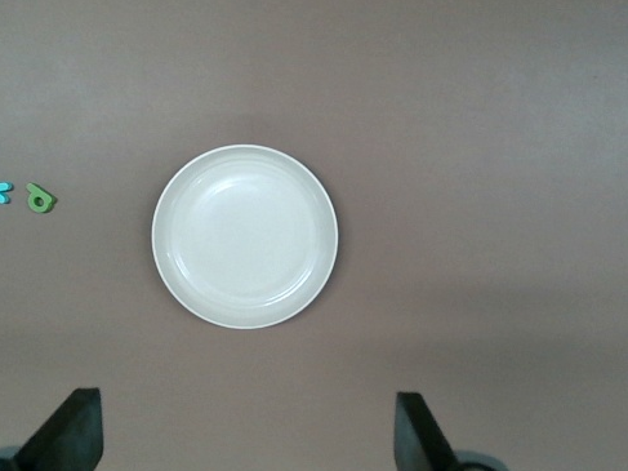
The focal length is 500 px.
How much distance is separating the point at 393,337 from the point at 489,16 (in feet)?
1.196

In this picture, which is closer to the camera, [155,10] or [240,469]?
[155,10]

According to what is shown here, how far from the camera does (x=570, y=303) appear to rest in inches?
22.77

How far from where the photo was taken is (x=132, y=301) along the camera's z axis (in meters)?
0.558

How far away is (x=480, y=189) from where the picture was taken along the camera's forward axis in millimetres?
558

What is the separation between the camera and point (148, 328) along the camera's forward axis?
56.2 centimetres

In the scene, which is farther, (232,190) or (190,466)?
(190,466)

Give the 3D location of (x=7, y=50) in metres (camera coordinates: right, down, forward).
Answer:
(-0.334, -0.201, 0.516)

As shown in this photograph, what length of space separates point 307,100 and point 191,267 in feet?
0.734

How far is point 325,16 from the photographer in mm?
527

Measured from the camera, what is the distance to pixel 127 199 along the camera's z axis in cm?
54.3

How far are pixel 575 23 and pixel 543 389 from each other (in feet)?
1.330

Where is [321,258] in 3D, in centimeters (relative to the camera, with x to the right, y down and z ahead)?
(0.8, 2.5, 54.6)

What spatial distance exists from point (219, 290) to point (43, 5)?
0.364m

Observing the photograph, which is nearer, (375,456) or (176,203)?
(176,203)

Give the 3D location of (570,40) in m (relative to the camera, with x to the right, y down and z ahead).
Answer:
(0.275, -0.209, 0.542)

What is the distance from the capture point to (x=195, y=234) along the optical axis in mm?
545

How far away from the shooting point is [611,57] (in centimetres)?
54.6

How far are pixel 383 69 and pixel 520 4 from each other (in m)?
0.160

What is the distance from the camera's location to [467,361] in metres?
0.580

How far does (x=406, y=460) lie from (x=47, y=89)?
1.792ft
